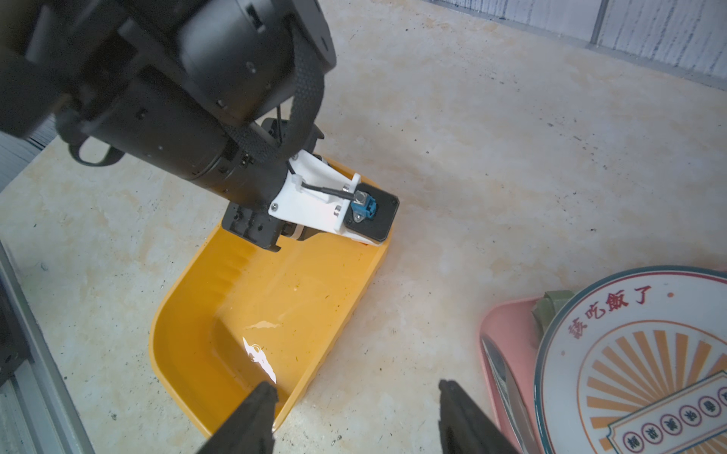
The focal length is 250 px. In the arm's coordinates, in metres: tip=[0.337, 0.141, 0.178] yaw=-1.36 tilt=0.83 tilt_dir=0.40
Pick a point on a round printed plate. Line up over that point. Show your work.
Round printed plate: pixel (632, 364)
Where the gripper would land: (394, 358)
Error right in the picture ≈ 0.186 m
Error up in the picture ≈ 0.001 m
Picture right, in the arm's axes = (cos(yaw), sin(yaw)) = (cos(-1.36), sin(-1.36)) = (0.209, -0.978)
Picture up, in the arm's axes = (-sin(yaw), cos(yaw)) = (0.978, 0.209)
Move = error right × picture right + error up × picture up = 0.186 × (0.209, -0.978) + 0.001 × (0.978, 0.209) = (0.040, -0.182) m
Goal = tip + move = (0.337, 0.141) + (0.040, -0.182) = (0.377, -0.041) m
Length of the move = √(0.040² + (-0.182)²) = 0.186 m
Lined up already (within 0.02 m)? 0.186 ≥ 0.02, so no
